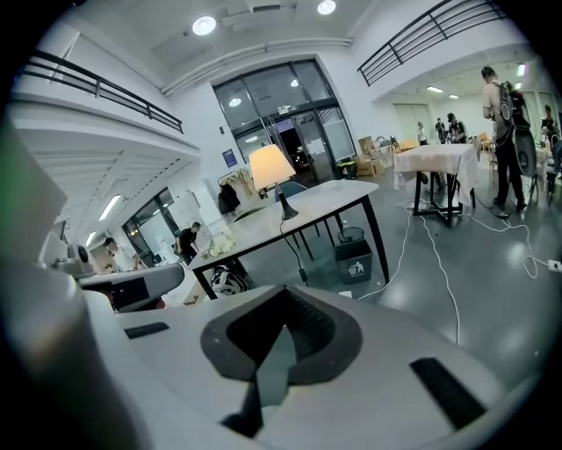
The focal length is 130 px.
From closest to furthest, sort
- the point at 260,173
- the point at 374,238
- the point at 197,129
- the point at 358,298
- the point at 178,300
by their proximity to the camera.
the point at 260,173, the point at 374,238, the point at 358,298, the point at 178,300, the point at 197,129

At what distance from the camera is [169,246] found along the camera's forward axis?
3.507 metres

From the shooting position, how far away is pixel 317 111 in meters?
3.311

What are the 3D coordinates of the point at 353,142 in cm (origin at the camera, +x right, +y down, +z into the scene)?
(217.5, -246.2, 359.2)

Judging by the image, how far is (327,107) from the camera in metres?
3.314

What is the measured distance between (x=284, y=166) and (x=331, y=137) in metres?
4.104

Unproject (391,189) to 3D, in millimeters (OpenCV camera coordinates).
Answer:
(2006, -584, 2081)

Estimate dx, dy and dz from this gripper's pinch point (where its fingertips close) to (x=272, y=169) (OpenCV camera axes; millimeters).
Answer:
(-46, -276, 448)

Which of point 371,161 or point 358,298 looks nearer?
point 358,298

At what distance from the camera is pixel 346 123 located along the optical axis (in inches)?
133.72

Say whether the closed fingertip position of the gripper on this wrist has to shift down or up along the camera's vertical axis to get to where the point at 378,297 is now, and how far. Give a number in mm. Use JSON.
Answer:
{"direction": "down", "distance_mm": 486}

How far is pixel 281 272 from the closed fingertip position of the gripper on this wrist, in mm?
1410

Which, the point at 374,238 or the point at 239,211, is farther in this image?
the point at 239,211

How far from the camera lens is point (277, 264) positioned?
5.205ft

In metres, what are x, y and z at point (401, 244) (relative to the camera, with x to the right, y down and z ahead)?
(1.101, 0.230, 1.002)

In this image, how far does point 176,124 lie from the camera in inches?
98.50

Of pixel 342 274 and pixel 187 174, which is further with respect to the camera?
pixel 187 174

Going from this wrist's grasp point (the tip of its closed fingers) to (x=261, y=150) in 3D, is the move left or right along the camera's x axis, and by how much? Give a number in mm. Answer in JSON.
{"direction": "left", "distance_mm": 96}

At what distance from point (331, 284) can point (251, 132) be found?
4.122 metres

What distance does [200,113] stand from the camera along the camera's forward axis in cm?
276.8

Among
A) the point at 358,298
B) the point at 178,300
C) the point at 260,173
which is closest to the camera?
the point at 260,173

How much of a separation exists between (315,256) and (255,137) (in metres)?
3.659

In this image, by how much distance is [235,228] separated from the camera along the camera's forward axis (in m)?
0.944

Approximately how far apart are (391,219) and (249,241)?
168.5 cm

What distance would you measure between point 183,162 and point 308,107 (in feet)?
12.964

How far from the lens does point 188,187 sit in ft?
10.466

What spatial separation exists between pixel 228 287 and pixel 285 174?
0.980 m
